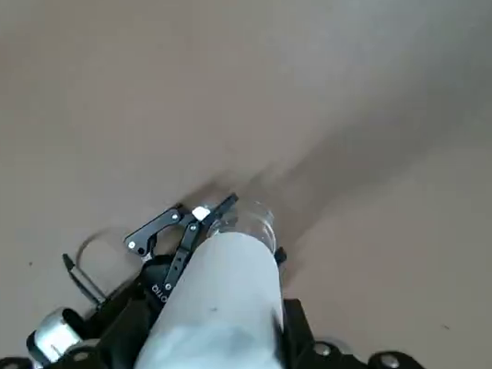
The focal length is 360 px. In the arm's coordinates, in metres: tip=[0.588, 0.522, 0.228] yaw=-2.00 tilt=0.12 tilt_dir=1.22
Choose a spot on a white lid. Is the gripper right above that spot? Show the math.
White lid: pixel (216, 321)
Spot straight below the gripper: (216, 310)
Error right in the picture ~ 0.007 m
Error up in the picture ~ 0.014 m, after correcting for the viewing angle (in raw pixels, the point is below the landing spot)
Picture right, in the arm's axes = (cos(yaw), sin(yaw)) = (cos(-2.00), sin(-2.00)) = (-0.416, -0.909)
Picture up, in the arm's axes = (-sin(yaw), cos(yaw)) = (0.909, -0.416)
Move = error right * picture right + error up * picture up = 0.007 * (-0.416, -0.909) + 0.014 * (0.909, -0.416) = (0.010, -0.012) m
Target = tip + move = (0.588, 0.522) + (0.010, -0.012) = (0.598, 0.510) m
Length of the move = sqrt(0.010**2 + (-0.012)**2) = 0.016 m
Lined up (within 0.02 m)? 0.016 < 0.02, so yes
